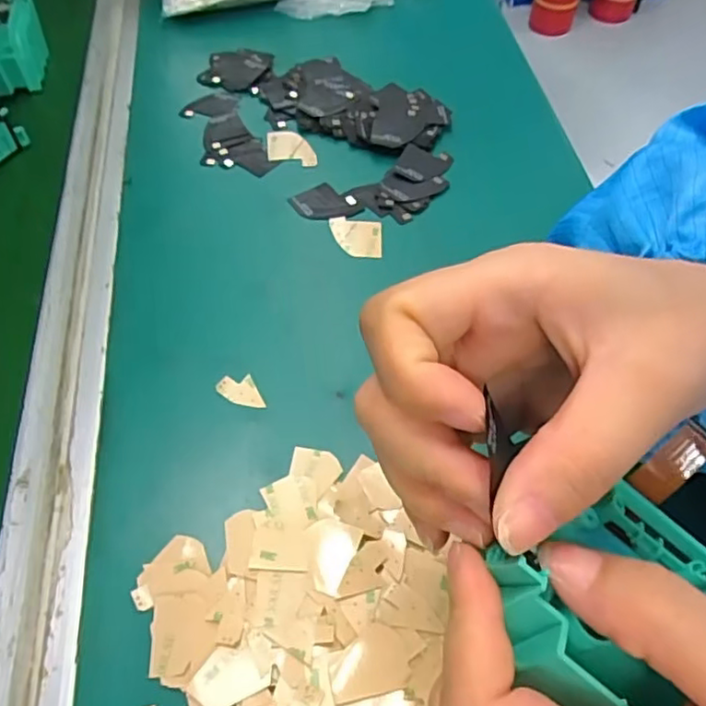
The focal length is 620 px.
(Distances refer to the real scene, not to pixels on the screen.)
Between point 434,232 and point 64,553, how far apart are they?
0.263 metres

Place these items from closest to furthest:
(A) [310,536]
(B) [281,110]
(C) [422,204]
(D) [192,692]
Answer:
1. (D) [192,692]
2. (A) [310,536]
3. (C) [422,204]
4. (B) [281,110]

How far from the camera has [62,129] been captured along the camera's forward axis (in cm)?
49.3

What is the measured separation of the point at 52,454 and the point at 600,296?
0.831ft

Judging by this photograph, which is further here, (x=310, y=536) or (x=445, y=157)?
(x=445, y=157)

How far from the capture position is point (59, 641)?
248mm

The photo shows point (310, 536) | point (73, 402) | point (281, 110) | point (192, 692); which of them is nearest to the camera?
point (192, 692)

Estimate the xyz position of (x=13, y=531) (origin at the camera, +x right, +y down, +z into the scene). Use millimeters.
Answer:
(-149, 78, 273)

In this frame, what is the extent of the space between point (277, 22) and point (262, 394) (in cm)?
35.6

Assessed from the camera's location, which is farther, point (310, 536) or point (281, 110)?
point (281, 110)

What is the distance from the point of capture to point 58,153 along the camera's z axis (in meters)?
0.490

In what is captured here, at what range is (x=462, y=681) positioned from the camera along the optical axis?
0.136 metres

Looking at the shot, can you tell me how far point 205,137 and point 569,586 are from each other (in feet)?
1.237

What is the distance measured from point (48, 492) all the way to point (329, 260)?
0.628ft

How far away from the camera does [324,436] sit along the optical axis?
0.299 meters

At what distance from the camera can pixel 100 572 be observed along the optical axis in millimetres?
263

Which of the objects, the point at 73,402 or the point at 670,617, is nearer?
the point at 670,617

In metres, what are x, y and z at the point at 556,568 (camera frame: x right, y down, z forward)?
(0.049, 0.052, 0.151)

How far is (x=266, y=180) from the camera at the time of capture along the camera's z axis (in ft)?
1.316

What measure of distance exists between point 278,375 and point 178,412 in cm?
5.3

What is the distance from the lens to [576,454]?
0.467 feet

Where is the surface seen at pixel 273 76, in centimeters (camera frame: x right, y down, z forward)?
(-5.9, -20.5, 46.1)

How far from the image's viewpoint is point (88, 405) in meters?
0.308
